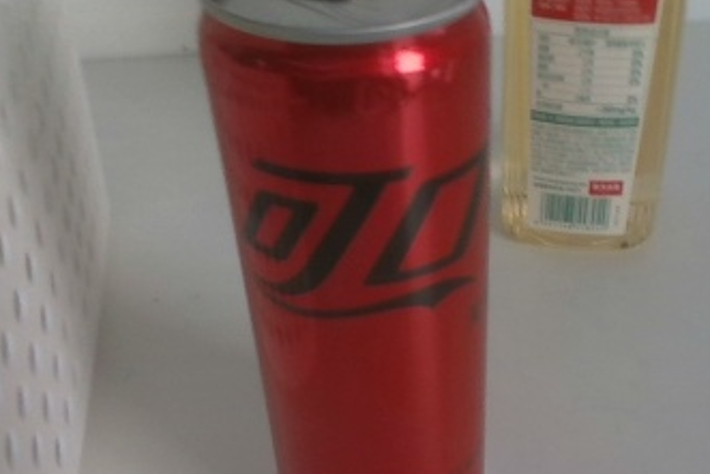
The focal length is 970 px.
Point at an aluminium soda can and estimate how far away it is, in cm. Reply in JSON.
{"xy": [370, 267], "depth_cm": 18.9}
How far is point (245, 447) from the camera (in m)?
0.295
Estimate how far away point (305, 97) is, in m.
0.168
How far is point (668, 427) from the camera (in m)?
0.300
